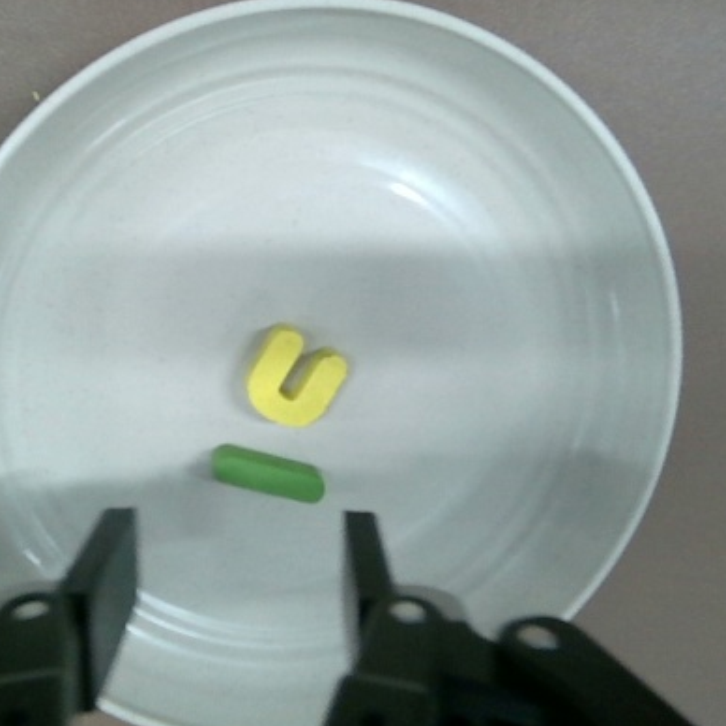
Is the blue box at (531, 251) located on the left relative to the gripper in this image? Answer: I can't find the blue box in this picture.
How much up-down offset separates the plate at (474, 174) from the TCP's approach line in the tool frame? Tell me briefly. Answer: 3.4 inches up in the tool frame.
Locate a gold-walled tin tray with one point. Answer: I don't see a gold-walled tin tray.
